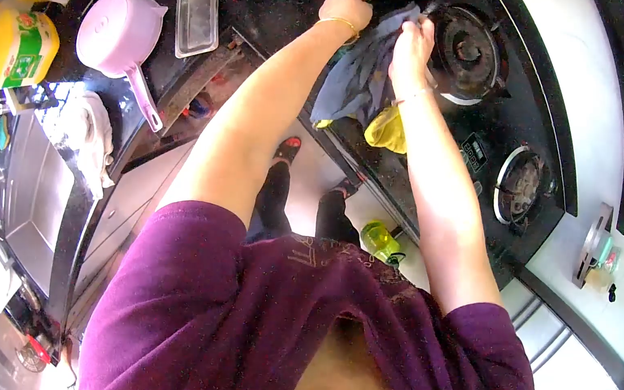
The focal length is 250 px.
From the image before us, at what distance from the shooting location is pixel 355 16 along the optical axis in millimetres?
284

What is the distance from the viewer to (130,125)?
374 millimetres

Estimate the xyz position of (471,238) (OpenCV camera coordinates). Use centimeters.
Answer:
(18.6, 5.1, 24.7)

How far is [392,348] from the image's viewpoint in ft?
0.562

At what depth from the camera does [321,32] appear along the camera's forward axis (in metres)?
0.267

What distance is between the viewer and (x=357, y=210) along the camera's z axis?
1.496 metres

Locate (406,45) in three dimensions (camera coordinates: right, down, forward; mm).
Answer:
(134, -214, 293)

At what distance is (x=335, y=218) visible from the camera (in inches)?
43.03

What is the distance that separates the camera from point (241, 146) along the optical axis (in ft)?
0.689

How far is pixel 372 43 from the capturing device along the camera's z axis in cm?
32.9

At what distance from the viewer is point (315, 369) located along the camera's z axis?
0.527 feet

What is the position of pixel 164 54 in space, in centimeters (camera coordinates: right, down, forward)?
(-26.7, -25.2, 34.1)
